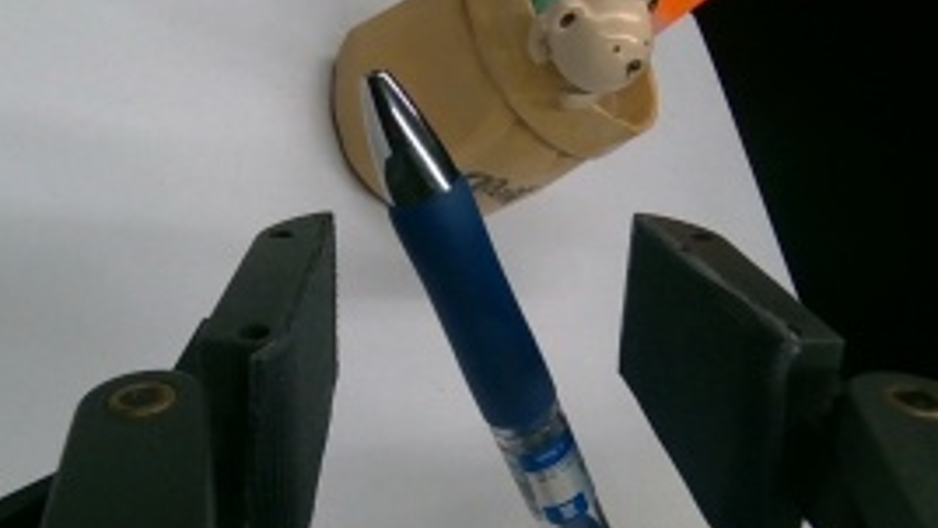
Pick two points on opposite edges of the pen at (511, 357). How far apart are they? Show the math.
Real span ≈ 1.1 cm
Edges: (468, 376), (536, 347)
Span in the image = √((536 - 468)² + (376 - 347)²) = 74 px
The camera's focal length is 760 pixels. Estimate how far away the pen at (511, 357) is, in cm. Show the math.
Depth = focal length · real span / span in the image = 760 · 1.1 / 74 = 11.3 cm
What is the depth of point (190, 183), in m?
0.20
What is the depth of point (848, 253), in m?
1.07
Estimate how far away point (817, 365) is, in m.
0.08
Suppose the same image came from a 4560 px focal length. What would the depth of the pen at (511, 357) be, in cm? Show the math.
Depth = focal length · real span / span in the image = 4560 · 1.1 / 74 = 67.8 cm
